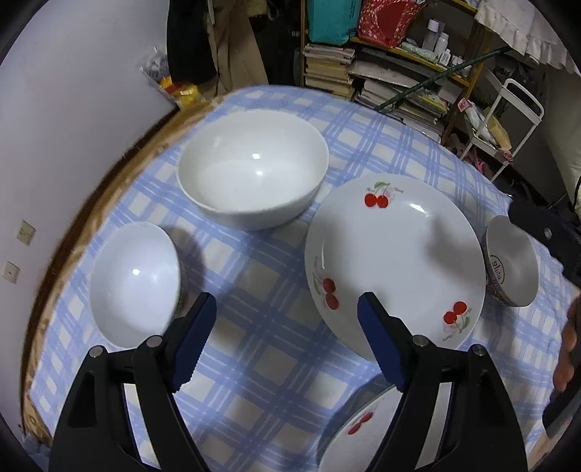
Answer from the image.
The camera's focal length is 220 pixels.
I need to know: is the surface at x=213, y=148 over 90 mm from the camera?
yes
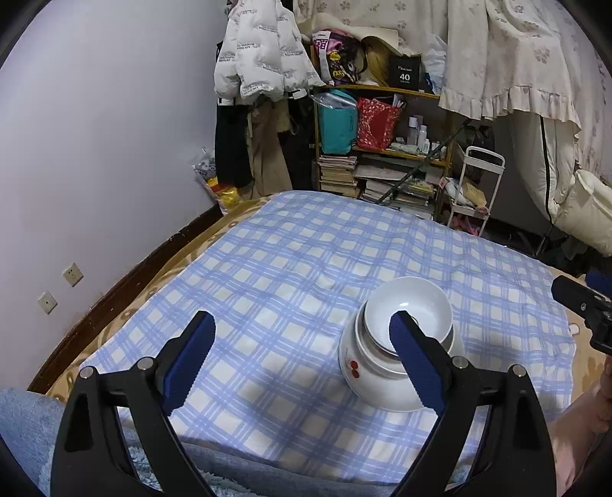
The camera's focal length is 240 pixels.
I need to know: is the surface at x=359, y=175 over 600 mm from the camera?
yes
